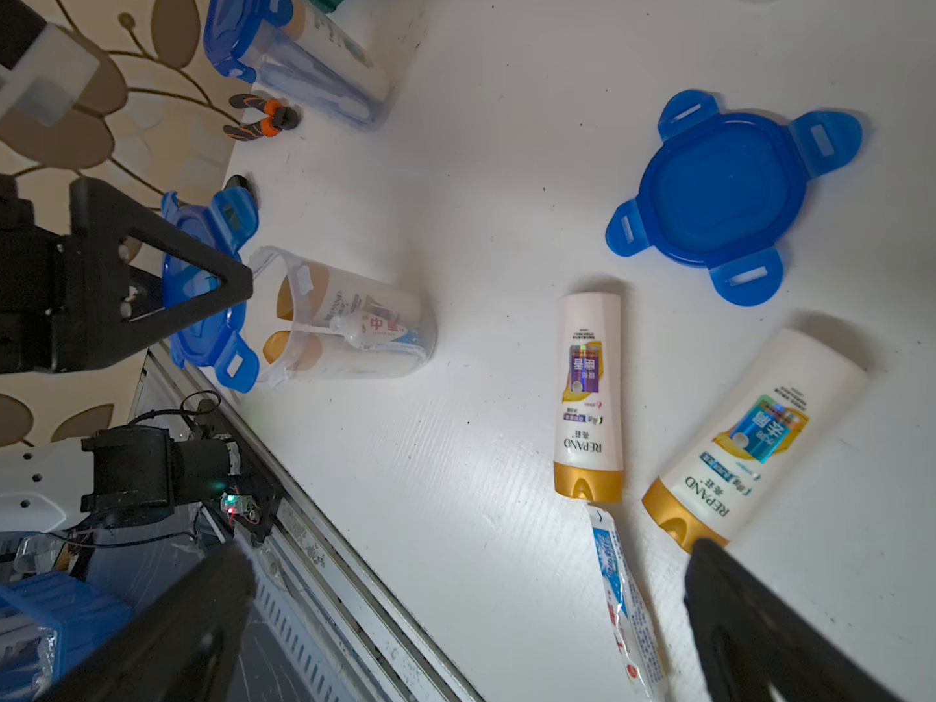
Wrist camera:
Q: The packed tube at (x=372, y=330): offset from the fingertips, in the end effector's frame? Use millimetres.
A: In the end effector's own frame, reaching the packed tube at (x=372, y=330) takes a move of 64 mm left, 58 mm down and 211 mm forward.
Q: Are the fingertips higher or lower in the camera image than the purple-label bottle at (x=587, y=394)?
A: In the camera image, the fingertips appear lower than the purple-label bottle at (x=587, y=394).
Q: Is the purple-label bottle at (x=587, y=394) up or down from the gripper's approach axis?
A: It's down.
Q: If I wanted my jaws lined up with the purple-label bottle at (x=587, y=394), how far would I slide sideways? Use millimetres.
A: Looks like 75 mm right.
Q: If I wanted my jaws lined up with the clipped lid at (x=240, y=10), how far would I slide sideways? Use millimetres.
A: Looks like 170 mm left.
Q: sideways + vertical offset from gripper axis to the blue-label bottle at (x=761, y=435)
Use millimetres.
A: Move the gripper 145 mm right and 54 mm down.
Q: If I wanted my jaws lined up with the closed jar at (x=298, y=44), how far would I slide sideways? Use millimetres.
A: Looks like 136 mm left.
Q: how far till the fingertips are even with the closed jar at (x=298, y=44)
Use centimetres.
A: Approximately 34.6 cm.
